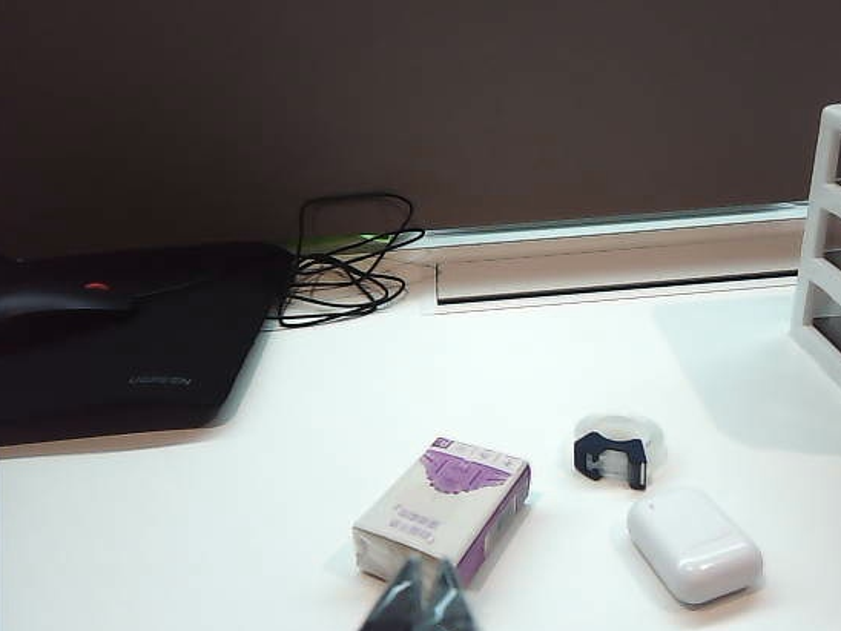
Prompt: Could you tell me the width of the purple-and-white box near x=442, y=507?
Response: approx. 2.2 inches

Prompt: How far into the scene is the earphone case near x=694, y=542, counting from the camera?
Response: approx. 11.7 inches

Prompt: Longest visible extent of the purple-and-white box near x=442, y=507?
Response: approx. 3.2 inches

